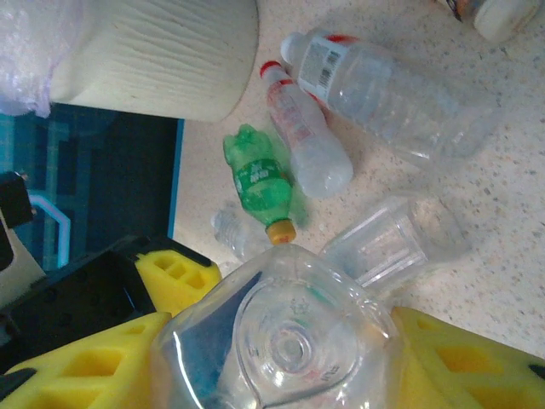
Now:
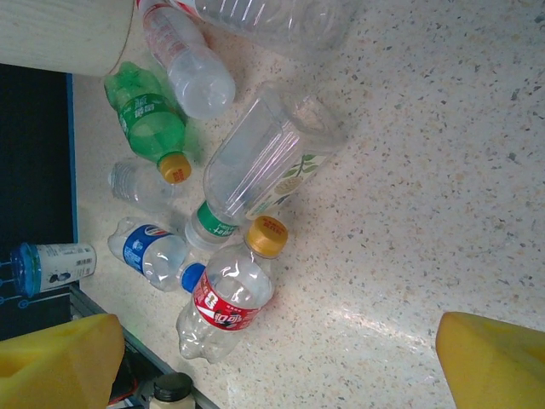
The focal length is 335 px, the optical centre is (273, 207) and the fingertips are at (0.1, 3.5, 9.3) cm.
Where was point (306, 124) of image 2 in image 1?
[429, 237]
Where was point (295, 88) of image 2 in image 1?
[415, 184]
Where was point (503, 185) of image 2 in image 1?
out of view
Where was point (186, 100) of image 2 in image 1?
[306, 184]
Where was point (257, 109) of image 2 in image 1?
[384, 220]
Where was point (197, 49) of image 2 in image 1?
[320, 137]
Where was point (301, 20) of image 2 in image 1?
[444, 142]
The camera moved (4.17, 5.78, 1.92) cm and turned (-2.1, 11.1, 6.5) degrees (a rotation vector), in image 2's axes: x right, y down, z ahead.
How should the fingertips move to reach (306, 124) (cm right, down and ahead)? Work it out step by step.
In image 1: (429, 237)
Lens distortion: small
With the camera's turn undone = (429, 237) rotated by (2.1, -11.1, -6.5) degrees = (357, 210)
Parallax in y = 210 - 124 = 86 px
Pixels from centre = 210 - 207 = 3 px
Depth = (focal length * move down - pixels from centre * move ahead) / parallax = (335 * 5.78 - 3 * 1.92) / 86 = (1936.3 - 5.76) / 86 = 1930.54 / 86 = 22.4 cm
Right of the camera = (x - centre x) * depth / focal length = (306 - 273) * 22.4 / 335 = 2.2 cm
Down from the camera = (y - centre y) * depth / focal length = (124 - 207) * 22.4 / 335 = -5.5 cm
Offset = (right, down, depth) - fingertips = (2.2, -5.5, 22.4) - (0.1, 3.5, 9.3) = (2.1, -9.0, 13.1) cm
Would closing now pinch that exact spot? no
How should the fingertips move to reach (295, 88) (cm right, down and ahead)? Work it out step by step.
In image 1: (415, 184)
Lens distortion: small
With the camera's turn undone = (415, 184) rotated by (2.1, -11.1, -6.5) degrees = (340, 162)
Parallax in y = 162 - 88 = 74 px
Pixels from centre = 162 - 207 = -45 px
Depth = (focal length * move down - pixels from centre * move ahead) / parallax = (335 * 5.78 - (-45) * 1.92) / 74 = (1936.3 - (-86.4)) / 74 = 2022.7 / 74 = 27.3 cm
Right of the camera ~ 1.8 cm
Down from the camera ~ -9.9 cm
Offset = (right, down, depth) - fingertips = (1.8, -9.9, 27.3) - (0.1, 3.5, 9.3) = (1.7, -13.4, 18.0) cm
Would closing now pinch that exact spot? no
